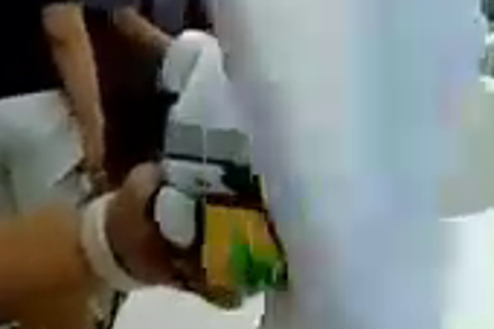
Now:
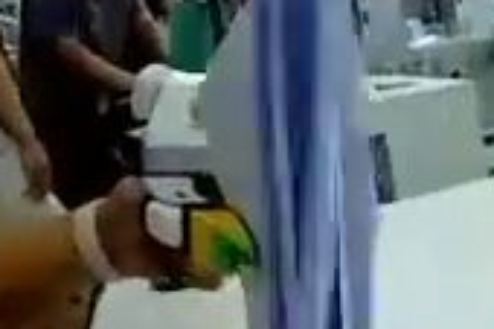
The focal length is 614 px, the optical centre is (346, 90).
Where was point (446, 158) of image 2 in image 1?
out of view
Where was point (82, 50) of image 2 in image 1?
[141, 22]
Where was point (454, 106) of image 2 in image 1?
out of view
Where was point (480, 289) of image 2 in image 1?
out of view
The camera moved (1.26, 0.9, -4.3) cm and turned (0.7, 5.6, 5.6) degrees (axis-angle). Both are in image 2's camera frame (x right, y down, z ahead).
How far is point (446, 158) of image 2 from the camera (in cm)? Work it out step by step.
In image 1: out of view, so can't triangulate
Estimated depth ~ 225.4 cm
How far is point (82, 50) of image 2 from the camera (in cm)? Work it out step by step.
In image 1: (141, 22)
Lens distortion: too large to triangulate
Estimated depth ~ 188.7 cm
